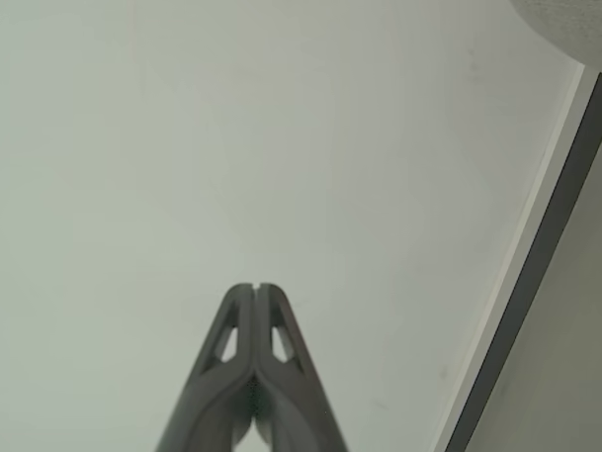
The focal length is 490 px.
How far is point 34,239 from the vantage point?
2.114 feet

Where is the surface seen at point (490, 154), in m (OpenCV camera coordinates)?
(0.250, -0.094, 0.673)

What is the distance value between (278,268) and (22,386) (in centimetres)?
47.6

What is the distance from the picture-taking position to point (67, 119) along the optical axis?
0.58m

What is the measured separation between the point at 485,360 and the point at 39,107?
77.1 cm

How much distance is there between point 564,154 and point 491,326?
282 millimetres

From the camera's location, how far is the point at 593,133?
0.67 meters

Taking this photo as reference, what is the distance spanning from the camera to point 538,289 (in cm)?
77.7

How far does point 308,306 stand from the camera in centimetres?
73.7

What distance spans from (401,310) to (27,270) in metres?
0.56

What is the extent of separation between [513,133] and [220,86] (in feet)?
1.26

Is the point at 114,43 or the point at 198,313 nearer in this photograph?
the point at 114,43

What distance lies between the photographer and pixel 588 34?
1.006 feet

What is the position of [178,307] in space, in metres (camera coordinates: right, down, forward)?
(-0.187, 0.122, 0.713)

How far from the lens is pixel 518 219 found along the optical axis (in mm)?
720

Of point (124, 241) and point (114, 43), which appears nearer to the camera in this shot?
point (114, 43)

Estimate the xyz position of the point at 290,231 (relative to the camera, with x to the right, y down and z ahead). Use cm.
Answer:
(-1.7, 0.9, 68.3)

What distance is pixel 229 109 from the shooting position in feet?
1.98

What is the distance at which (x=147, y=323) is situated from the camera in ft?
2.37

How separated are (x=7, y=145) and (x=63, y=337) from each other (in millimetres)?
303
